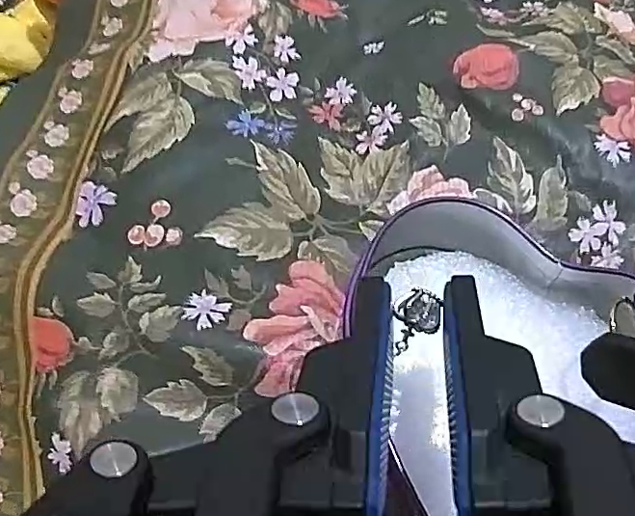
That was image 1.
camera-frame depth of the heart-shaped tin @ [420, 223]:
7 in
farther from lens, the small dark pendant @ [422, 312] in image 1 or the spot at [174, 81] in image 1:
The spot at [174, 81] in image 1
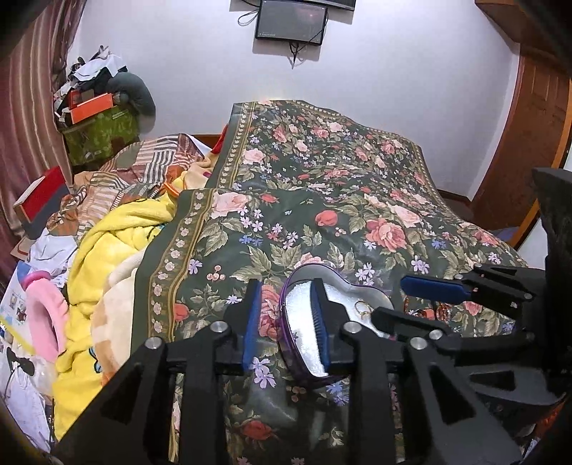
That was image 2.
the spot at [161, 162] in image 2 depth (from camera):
30 in
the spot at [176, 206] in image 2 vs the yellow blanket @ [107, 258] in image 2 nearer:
The yellow blanket @ [107, 258] in image 2
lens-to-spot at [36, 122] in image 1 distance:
9 in
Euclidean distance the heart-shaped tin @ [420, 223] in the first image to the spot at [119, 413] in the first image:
4 in
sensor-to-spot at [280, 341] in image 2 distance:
6 in
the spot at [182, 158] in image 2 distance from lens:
31 in
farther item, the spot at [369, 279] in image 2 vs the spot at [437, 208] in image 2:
The spot at [437, 208] in image 2
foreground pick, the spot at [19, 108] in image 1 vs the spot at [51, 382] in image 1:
The spot at [51, 382] in image 1
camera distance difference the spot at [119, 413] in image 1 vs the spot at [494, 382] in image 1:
3 in
